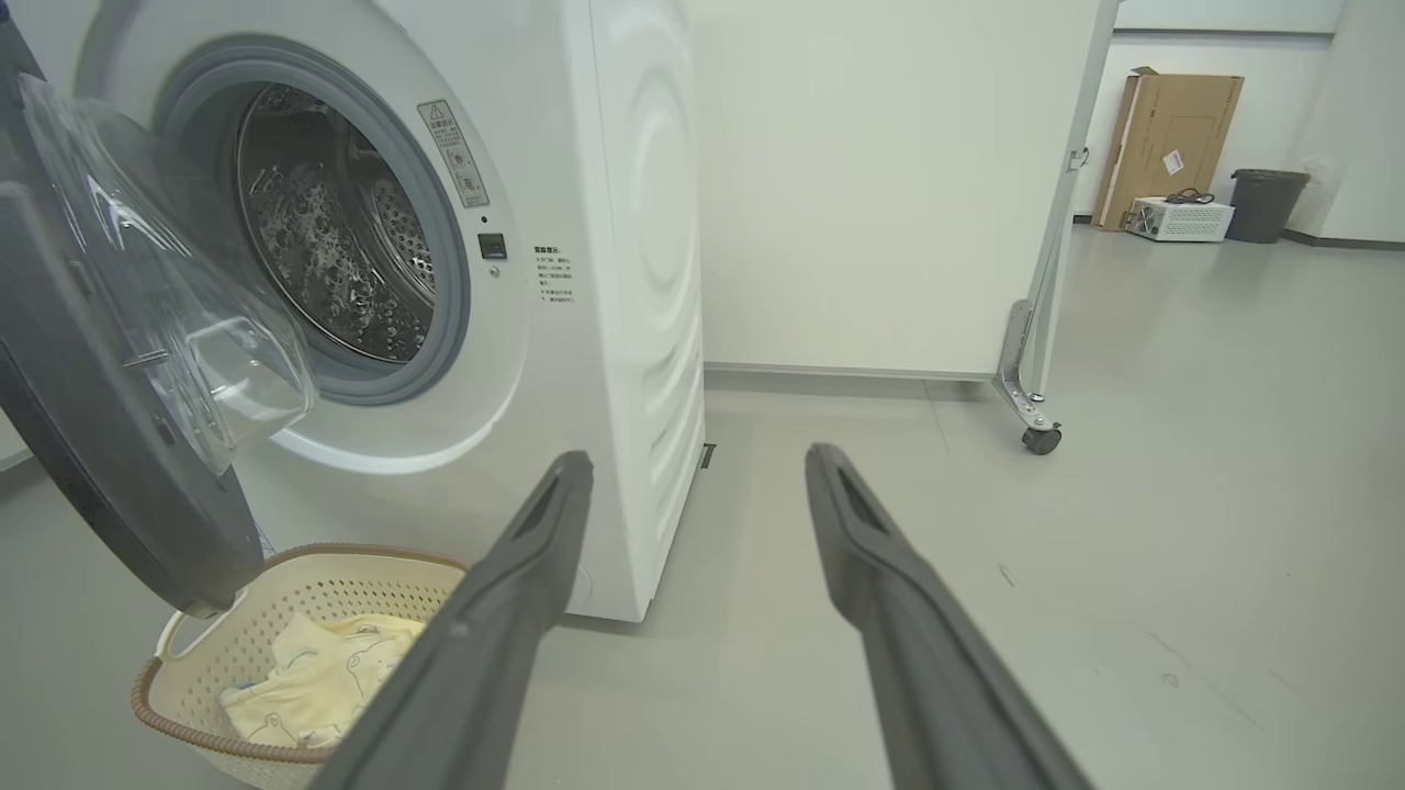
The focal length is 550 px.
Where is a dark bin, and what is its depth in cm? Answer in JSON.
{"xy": [1263, 203], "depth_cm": 235.3}
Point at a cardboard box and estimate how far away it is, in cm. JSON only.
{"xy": [1169, 143], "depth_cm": 243.4}
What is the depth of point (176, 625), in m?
0.504
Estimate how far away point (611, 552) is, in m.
0.595
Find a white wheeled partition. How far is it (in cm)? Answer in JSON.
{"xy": [878, 187], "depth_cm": 97.6}
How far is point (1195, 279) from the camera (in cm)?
189.2
